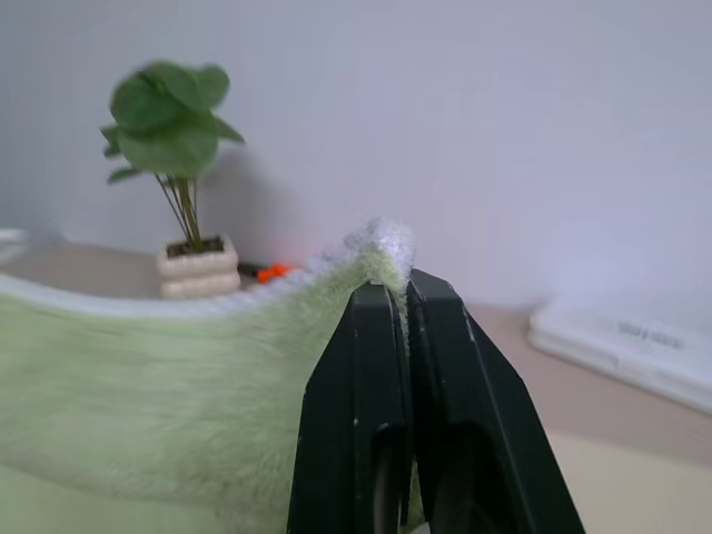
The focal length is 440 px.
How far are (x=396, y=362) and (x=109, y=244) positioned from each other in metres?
0.807

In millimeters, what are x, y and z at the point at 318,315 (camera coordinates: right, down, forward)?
(-7, 11, 103)

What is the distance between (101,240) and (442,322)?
0.818 metres

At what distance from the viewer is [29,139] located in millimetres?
759

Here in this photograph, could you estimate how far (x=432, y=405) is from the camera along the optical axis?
64 mm

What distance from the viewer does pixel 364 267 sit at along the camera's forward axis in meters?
0.096

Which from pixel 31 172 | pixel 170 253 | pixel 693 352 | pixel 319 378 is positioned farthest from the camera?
pixel 31 172

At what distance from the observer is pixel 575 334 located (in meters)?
0.408

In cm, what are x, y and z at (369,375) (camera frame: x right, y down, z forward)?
(0.3, 1.6, 6.4)

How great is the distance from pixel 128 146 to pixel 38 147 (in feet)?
1.633

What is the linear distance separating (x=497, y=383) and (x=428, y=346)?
0.011 metres

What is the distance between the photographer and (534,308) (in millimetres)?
494

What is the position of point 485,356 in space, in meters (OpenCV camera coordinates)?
(0.021, 0.014, 0.068)

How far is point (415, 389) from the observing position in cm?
7.2

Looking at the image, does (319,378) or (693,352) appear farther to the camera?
(693,352)

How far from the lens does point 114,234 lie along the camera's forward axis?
0.740m

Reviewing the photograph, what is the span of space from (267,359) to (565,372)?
380 mm

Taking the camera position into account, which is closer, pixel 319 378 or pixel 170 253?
pixel 319 378

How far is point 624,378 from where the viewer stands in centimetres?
38.5

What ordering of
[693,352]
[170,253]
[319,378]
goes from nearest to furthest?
1. [319,378]
2. [693,352]
3. [170,253]

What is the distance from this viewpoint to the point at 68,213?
0.762 metres

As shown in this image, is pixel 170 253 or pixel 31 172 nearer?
pixel 170 253

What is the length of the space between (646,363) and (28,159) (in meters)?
0.952
